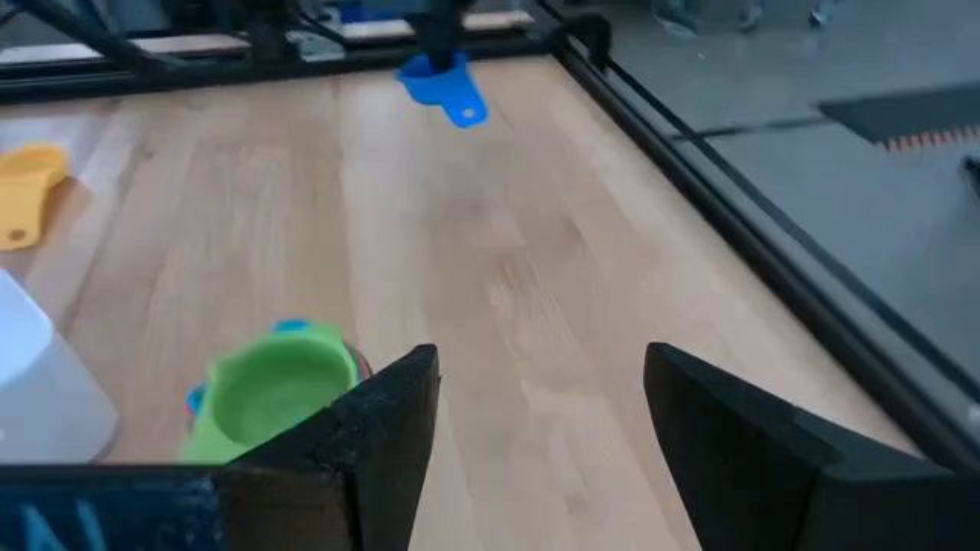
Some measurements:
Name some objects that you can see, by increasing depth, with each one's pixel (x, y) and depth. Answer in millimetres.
1. white container: [52, 409], 236 mm
2. green plastic cup: [254, 394], 243 mm
3. yellow measuring scoop: [28, 173], 436 mm

